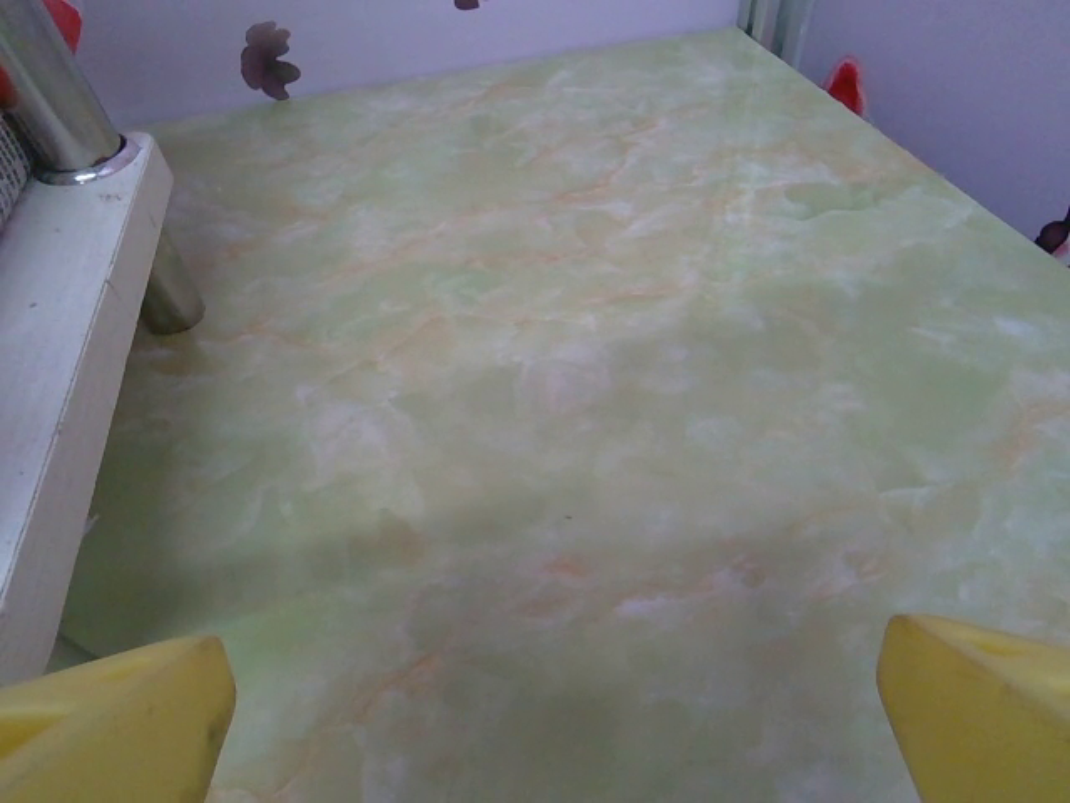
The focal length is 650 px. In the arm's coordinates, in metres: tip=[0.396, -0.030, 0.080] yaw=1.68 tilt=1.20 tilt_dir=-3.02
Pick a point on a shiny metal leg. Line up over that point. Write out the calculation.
Shiny metal leg: at (173, 308)
Where the gripper would land: (566, 784)
Offset right in the picture ≈ -0.143 m
Offset up in the picture ≈ 0.157 m
Picture right, in the arm's axes = (cos(yaw), sin(yaw)) = (cos(1.68), sin(1.68)) = (-0.109, 0.994)
Picture up, in the arm's axes = (-sin(yaw), cos(yaw)) = (-0.994, -0.109)
Move = offset right × picture right + offset up × picture up = -0.143 × (-0.109, 0.994) + 0.157 × (-0.994, -0.109) = (-0.140, -0.159) m
New position = tip + move = (0.396, -0.030) + (-0.140, -0.159) = (0.256, -0.189) m
Distance to move = √((-0.140)² + (-0.159)²) = 0.212 m
Lined up before the move (within 0.02 m)? 0.212 ≥ 0.02, so no
